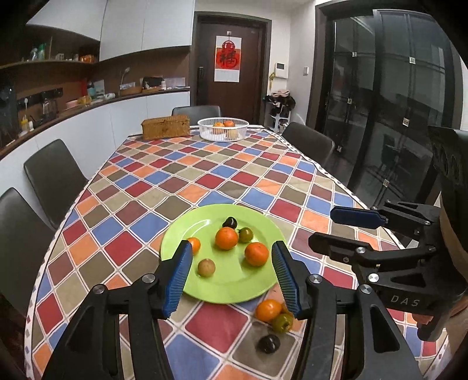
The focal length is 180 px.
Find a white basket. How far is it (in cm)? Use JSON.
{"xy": [223, 129], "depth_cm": 79.7}
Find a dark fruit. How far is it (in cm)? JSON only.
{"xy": [269, 343], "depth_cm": 16.7}
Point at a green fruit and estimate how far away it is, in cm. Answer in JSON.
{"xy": [282, 322], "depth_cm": 18.8}
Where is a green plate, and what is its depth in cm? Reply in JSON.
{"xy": [234, 283], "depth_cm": 25.3}
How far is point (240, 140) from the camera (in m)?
0.851
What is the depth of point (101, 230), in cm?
32.6
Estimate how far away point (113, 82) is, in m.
1.452
